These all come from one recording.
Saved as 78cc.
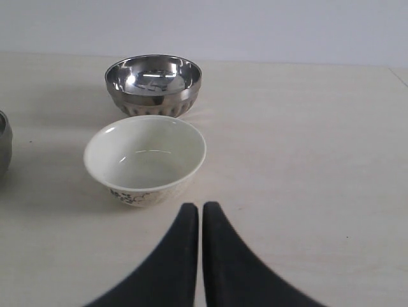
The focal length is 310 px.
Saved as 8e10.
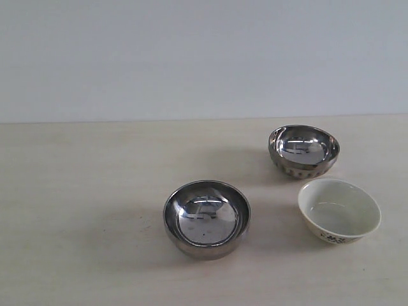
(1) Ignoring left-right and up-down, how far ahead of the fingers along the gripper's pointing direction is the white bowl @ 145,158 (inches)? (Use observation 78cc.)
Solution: approx. 10.2 inches
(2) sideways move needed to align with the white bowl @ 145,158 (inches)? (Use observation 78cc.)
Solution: left by 2.7 inches
